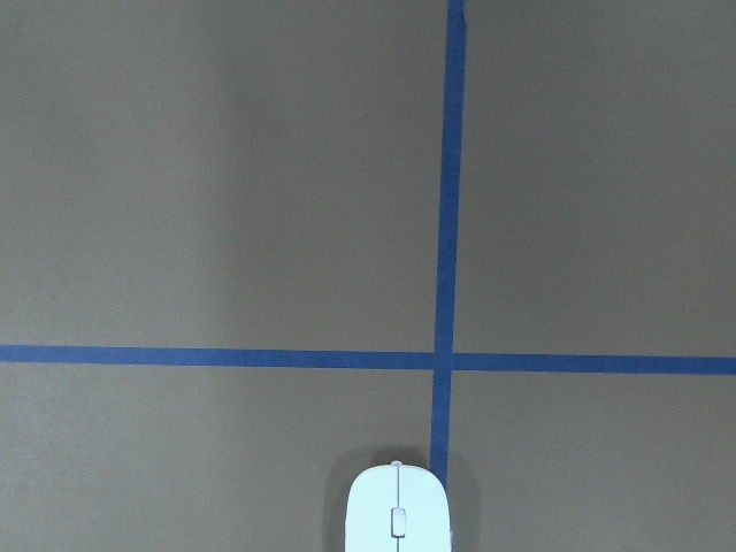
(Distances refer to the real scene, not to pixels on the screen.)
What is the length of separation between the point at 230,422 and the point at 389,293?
116 millimetres

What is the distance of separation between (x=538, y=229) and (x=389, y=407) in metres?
0.13

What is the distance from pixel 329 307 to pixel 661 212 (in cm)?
18.1

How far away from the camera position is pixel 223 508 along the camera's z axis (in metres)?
0.31

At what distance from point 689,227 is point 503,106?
11.7cm

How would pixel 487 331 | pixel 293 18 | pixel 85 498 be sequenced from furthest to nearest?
pixel 85 498
pixel 487 331
pixel 293 18

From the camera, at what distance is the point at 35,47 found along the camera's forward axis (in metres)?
0.27

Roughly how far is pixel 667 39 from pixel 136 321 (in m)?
0.31

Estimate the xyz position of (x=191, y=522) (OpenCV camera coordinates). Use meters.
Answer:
(-0.103, 0.142, 0.310)

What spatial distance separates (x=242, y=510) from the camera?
308mm

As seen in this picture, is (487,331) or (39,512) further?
(39,512)

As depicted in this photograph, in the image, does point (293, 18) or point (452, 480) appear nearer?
point (293, 18)

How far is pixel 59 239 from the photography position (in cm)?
28.5

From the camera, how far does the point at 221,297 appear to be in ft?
0.95

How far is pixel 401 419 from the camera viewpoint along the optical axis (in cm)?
29.8

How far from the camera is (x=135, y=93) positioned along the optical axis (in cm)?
27.2

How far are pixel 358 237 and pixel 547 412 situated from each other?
0.14 m

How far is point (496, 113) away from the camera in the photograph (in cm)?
27.0

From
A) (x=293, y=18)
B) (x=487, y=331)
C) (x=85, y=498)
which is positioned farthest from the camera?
(x=85, y=498)

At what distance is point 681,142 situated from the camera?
0.889 feet

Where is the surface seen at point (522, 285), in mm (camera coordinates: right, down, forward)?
(82, 4, 285)

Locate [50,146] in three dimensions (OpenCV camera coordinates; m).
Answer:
(-0.165, -0.069, 0.277)
